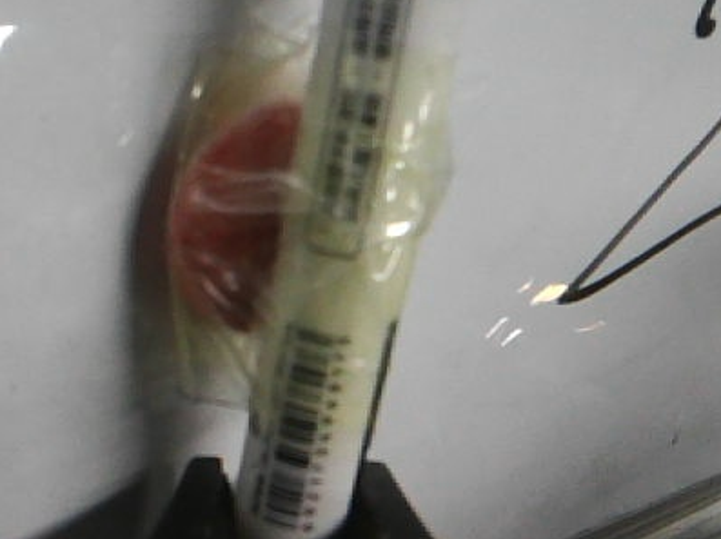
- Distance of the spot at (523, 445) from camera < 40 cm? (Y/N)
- Y
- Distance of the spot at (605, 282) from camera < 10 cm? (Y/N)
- N
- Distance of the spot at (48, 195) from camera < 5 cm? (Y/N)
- N
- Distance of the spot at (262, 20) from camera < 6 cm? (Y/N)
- N
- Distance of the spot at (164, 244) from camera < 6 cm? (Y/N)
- N
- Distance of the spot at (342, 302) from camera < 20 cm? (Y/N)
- Y
